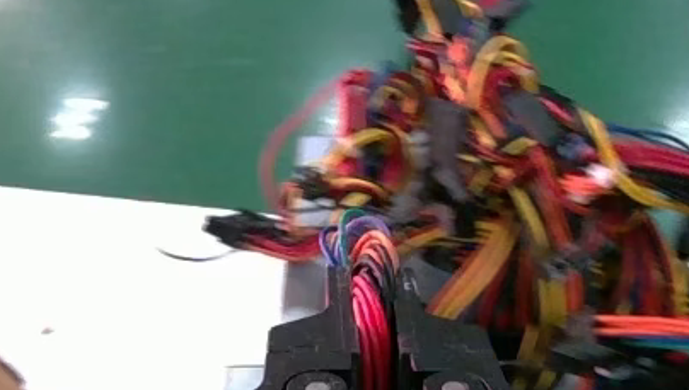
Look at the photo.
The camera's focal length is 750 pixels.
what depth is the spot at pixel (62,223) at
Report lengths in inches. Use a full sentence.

The range from the camera to the spot at pixel (62,223) is 25.0 in.

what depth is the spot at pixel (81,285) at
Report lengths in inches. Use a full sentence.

The camera sees the spot at pixel (81,285) at a depth of 23.1 in.

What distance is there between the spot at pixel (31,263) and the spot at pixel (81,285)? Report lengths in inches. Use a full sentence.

A string stretched from the spot at pixel (31,263) to the spot at pixel (81,285) would measure 2.2 in.

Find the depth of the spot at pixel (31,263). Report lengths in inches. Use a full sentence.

The photo places the spot at pixel (31,263) at a depth of 24.0 in.

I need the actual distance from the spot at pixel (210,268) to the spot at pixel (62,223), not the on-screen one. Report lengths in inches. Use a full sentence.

The real-world distance between the spot at pixel (210,268) and the spot at pixel (62,223) is approximately 5.9 in.

